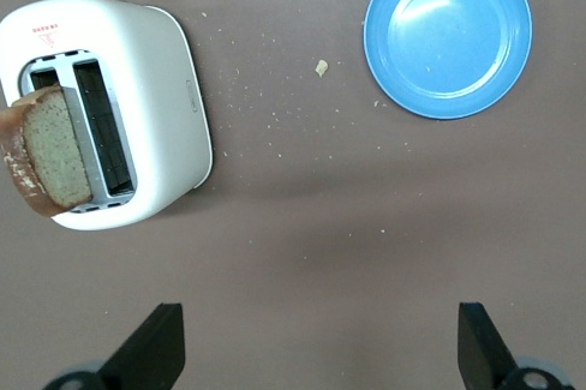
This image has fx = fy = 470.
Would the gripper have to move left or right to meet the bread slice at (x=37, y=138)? Confirmed: left.
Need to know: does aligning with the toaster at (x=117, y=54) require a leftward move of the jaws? Yes.
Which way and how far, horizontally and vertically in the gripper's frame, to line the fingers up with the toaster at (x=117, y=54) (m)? Move the gripper 0.20 m left and 0.11 m up.
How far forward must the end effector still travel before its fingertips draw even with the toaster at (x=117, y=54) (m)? 0.27 m from the fingertips.
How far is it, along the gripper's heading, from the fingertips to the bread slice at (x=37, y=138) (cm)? About 22 cm along the axis.
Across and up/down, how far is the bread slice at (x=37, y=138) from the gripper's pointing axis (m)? Move 0.25 m left and 0.04 m up.
